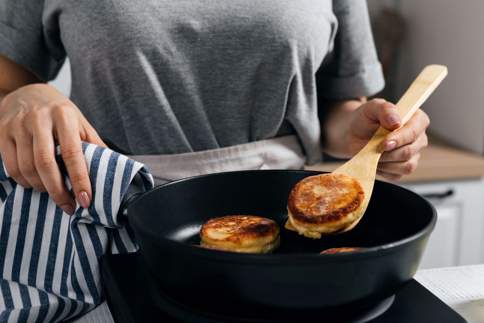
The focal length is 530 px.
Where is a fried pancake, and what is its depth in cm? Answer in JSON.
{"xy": [241, 234], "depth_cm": 51.0}
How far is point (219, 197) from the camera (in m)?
0.584
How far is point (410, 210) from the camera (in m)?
0.507
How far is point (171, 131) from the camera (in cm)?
74.5
